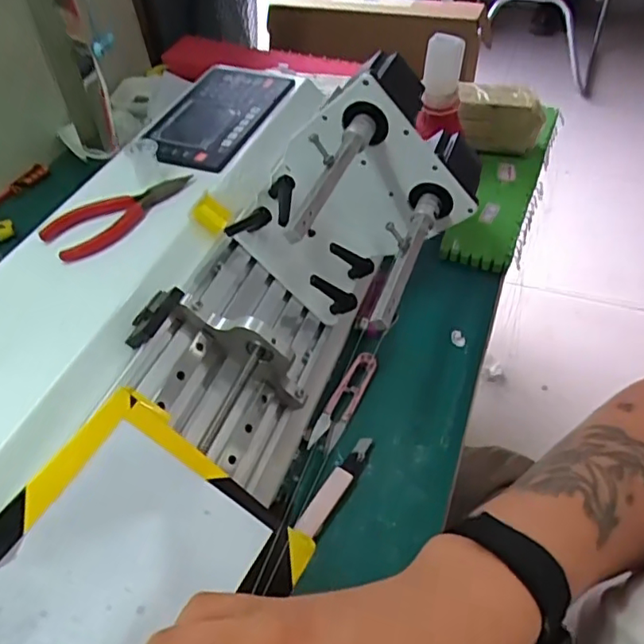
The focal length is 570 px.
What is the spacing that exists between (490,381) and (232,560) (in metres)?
1.203

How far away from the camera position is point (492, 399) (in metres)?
1.421

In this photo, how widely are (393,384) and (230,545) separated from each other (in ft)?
0.724

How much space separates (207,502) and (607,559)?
0.725ft

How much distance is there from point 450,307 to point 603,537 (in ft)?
0.905

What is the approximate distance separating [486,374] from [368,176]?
41.10 inches

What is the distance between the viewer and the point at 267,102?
21.53 inches

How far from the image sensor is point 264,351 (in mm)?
388

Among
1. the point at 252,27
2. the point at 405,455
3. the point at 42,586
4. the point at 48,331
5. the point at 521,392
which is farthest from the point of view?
the point at 521,392

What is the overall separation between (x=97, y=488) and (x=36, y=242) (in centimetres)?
21.9

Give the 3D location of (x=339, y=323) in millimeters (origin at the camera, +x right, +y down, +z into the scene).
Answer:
(16, 2, 491)

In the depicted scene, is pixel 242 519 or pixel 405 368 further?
pixel 405 368

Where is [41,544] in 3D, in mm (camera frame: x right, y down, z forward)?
(-136, 108, 282)

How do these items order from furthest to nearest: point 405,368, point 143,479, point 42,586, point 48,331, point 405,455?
point 405,368
point 405,455
point 48,331
point 143,479
point 42,586

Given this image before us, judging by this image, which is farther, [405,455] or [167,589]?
[405,455]

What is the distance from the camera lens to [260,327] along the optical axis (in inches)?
14.85

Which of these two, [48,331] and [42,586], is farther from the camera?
[48,331]

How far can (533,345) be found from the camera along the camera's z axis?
149.6cm

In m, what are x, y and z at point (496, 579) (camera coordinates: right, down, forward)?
(0.083, 0.122, 0.270)

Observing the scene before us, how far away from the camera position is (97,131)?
0.567 metres

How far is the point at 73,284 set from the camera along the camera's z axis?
408mm

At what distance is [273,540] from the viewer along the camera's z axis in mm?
331

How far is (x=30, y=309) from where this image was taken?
1.283ft
